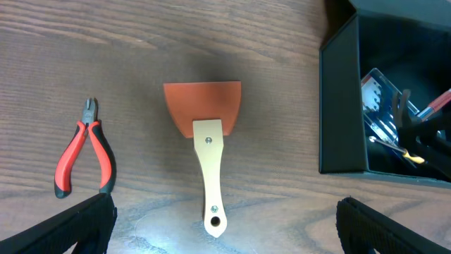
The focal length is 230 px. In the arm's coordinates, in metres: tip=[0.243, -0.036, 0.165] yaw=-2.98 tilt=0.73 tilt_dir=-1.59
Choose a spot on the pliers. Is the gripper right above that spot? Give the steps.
Pliers: pixel (89, 123)
Where the gripper would land: (202, 196)
Offset right in the picture ≈ -0.127 m
Offset up in the picture ≈ 0.076 m
Picture right, in the arm's axes = (cos(yaw), sin(yaw)) = (cos(-2.98), sin(-2.98)) = (-0.987, -0.161)
Picture up, in the arm's axes = (-sin(yaw), cos(yaw)) = (0.161, -0.987)
Move = offset right · picture right + offset up · picture up = -0.127 · (-0.987, -0.161) + 0.076 · (0.161, -0.987) = (0.138, -0.055) m
Target = tip + move = (0.243, -0.036) + (0.138, -0.055) = (0.381, -0.091) m
Distance to move = √(0.138² + (-0.055)²) = 0.149 m
Lined up (within 0.02 m)? 0.149 ≥ 0.02, so no
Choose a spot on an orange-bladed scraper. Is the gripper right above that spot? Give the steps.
Orange-bladed scraper: pixel (202, 103)
Where the gripper would land: (202, 196)
Offset right in the picture ≈ -0.004 m
Offset up in the picture ≈ 0.108 m
Picture right, in the arm's axes = (cos(yaw), sin(yaw)) = (cos(-2.98), sin(-2.98)) = (-0.987, -0.161)
Picture up, in the arm's axes = (-sin(yaw), cos(yaw)) = (0.161, -0.987)
Move = offset right · picture right + offset up · picture up = -0.004 · (-0.987, -0.161) + 0.108 · (0.161, -0.987) = (0.021, -0.106) m
Target = tip + move = (0.243, -0.036) + (0.021, -0.106) = (0.264, -0.142) m
Distance to move = √(0.021² + (-0.106)²) = 0.108 m
Lined up (within 0.02 m)? 0.108 ≥ 0.02, so no
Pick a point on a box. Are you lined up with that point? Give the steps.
Box: pixel (392, 38)
Where the gripper would land: (202, 196)
Offset right in the picture ≈ 0.232 m
Offset up in the picture ≈ 0.194 m
Picture right, in the arm's axes = (cos(yaw), sin(yaw)) = (cos(-2.98), sin(-2.98)) = (-0.987, -0.161)
Picture up, in the arm's axes = (-sin(yaw), cos(yaw)) = (0.161, -0.987)
Move = offset right · picture right + offset up · picture up = 0.232 · (-0.987, -0.161) + 0.194 · (0.161, -0.987) = (-0.198, -0.229) m
Target = tip + move = (0.243, -0.036) + (-0.198, -0.229) = (0.045, -0.265) m
Distance to move = √((-0.198)² + (-0.229)²) = 0.303 m
Lined up (within 0.02 m)? 0.303 ≥ 0.02, so no
